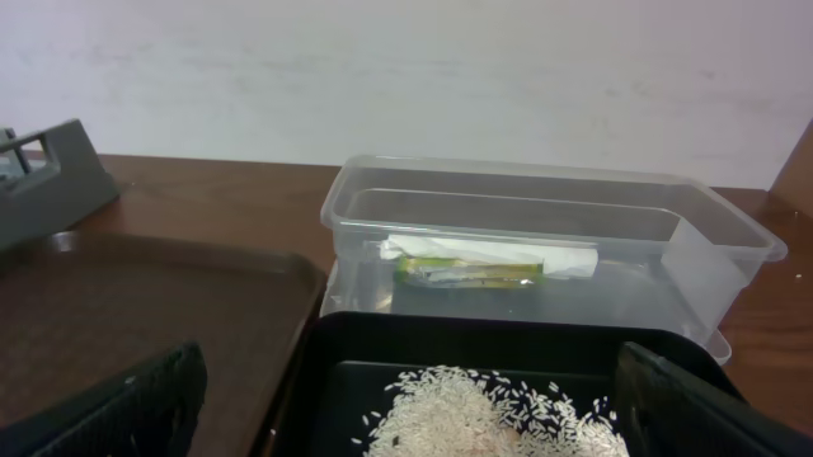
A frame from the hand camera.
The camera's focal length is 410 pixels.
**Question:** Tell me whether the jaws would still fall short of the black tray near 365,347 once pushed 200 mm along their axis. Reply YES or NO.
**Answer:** NO.

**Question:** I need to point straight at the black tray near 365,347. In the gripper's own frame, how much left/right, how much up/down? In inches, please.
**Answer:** Left 1.1 in and down 5.3 in.

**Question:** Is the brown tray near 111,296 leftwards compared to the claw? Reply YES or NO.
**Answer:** YES.

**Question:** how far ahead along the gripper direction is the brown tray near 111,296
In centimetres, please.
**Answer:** Approx. 21.9 cm.

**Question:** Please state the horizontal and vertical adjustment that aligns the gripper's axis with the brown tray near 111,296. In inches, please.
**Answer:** Left 9.9 in and down 5.0 in.

